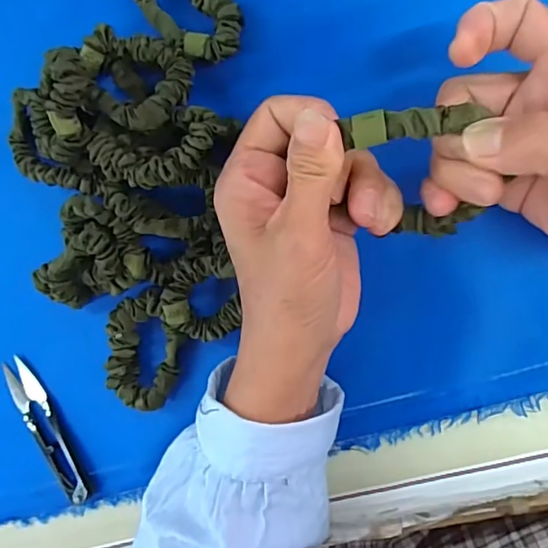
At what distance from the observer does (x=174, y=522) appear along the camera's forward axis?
0.28 metres

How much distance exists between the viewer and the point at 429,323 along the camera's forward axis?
0.30m

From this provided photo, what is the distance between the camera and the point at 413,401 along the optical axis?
0.30 metres

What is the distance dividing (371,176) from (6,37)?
0.43m

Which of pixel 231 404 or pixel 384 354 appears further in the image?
pixel 384 354

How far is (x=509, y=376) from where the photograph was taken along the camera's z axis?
11.51 inches

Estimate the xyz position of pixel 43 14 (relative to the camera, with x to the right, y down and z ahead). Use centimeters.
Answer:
(-22.4, -25.3, 50.5)

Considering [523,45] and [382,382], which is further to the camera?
[382,382]

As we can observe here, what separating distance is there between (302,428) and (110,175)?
0.17m

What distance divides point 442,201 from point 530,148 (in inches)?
1.96

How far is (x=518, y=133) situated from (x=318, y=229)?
86 mm

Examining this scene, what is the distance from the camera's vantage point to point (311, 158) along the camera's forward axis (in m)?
0.21

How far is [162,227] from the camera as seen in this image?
299 mm

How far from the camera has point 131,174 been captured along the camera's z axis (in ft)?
0.94

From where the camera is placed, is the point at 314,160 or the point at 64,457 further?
the point at 64,457

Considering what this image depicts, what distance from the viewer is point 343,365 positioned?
0.31 metres

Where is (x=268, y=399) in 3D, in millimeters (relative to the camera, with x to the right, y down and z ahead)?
(-2, 59, 247)

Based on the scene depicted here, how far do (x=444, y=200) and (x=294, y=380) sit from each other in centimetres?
10.7

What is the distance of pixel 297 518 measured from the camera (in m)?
0.28

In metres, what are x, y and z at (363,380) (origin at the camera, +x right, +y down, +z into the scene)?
(0.054, 0.064, 0.311)

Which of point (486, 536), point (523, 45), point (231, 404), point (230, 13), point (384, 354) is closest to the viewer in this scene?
point (523, 45)

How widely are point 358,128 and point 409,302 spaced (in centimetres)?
13.2

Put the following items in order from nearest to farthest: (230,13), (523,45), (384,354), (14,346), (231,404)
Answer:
1. (523,45)
2. (231,404)
3. (230,13)
4. (384,354)
5. (14,346)
